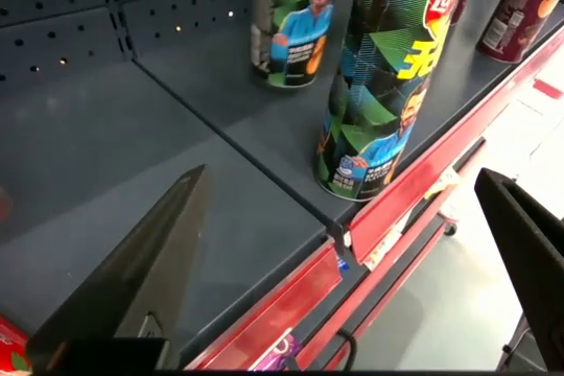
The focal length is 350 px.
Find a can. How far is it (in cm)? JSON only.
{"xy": [398, 29], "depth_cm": 18.3}
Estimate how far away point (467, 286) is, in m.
1.325
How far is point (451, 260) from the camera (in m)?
1.385
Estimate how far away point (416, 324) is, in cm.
118.6
